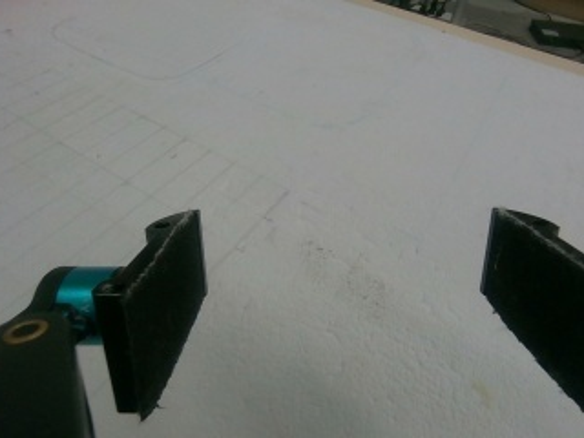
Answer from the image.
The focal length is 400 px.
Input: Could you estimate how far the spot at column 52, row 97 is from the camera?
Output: Looks like 0.275 m.
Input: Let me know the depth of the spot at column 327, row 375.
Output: About 0.159 m.
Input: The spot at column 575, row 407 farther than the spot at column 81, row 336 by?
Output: By about 0.082 m.
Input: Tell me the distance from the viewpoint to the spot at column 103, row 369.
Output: Looks like 0.156 m.
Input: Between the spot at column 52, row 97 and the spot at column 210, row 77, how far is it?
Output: That's roughly 0.109 m.
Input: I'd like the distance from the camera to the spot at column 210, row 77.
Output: 0.299 m or so.
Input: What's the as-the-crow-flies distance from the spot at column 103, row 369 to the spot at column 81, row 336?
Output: Best guess: 0.099 m.
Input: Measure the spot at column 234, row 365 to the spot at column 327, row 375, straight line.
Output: Best guess: 0.038 m.
